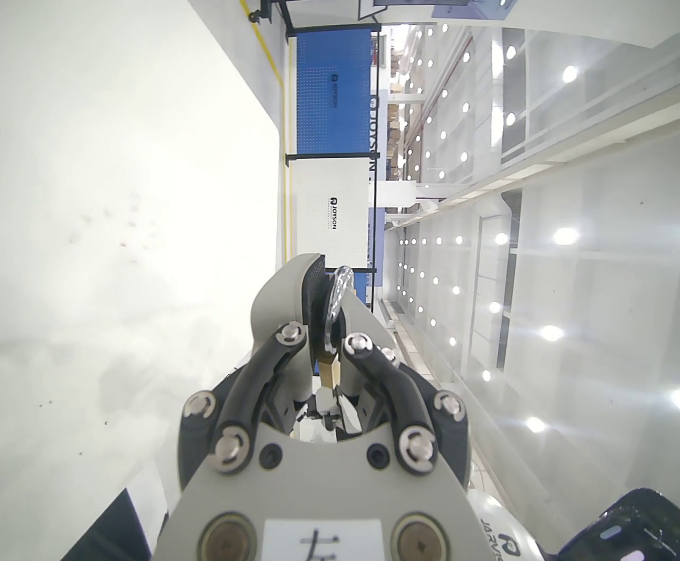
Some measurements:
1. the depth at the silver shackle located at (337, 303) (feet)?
0.4 feet
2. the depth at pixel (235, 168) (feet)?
1.6 feet
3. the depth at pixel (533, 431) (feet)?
13.5 feet
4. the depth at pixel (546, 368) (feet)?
13.0 feet
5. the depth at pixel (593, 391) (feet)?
10.7 feet
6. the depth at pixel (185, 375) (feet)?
1.2 feet
